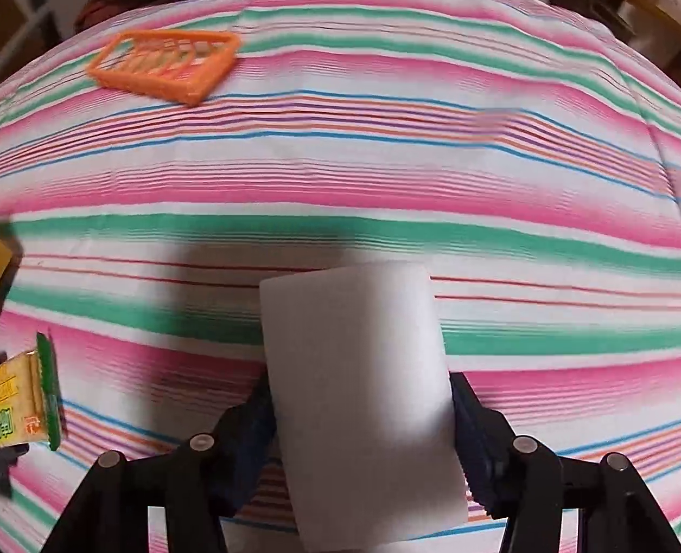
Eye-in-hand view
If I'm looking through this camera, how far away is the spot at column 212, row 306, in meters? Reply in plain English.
The spot at column 212, row 306 appears at a camera distance of 0.135 m.

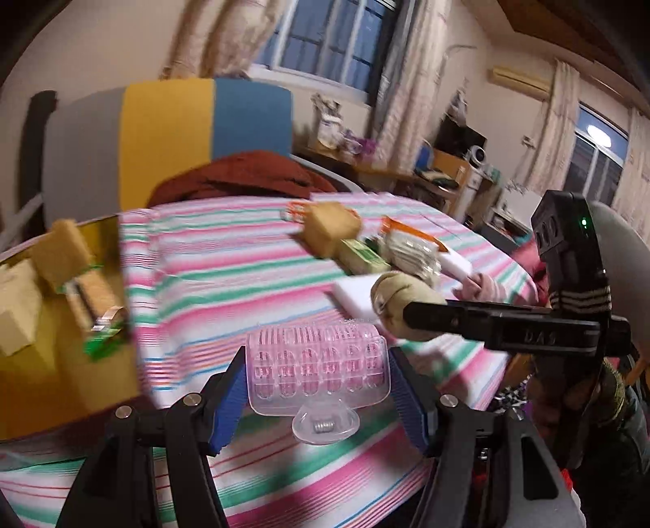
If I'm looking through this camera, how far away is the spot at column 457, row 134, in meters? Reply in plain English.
The spot at column 457, row 134 appears at a camera distance of 1.915 m.

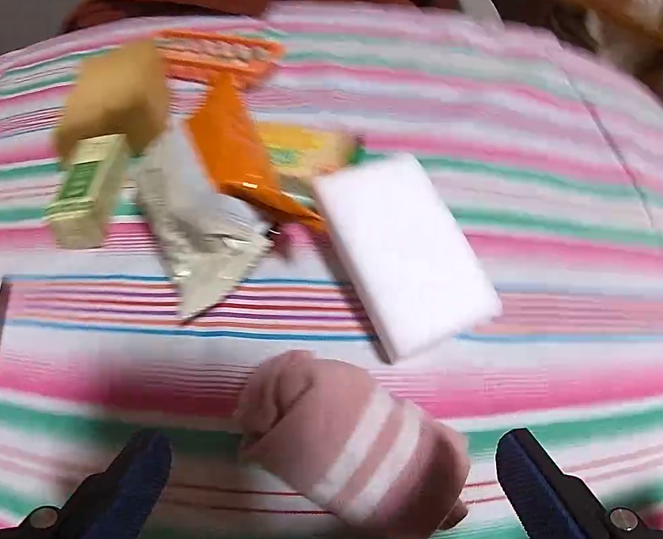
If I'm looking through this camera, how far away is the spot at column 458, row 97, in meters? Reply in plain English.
The spot at column 458, row 97 appears at a camera distance of 0.308 m.

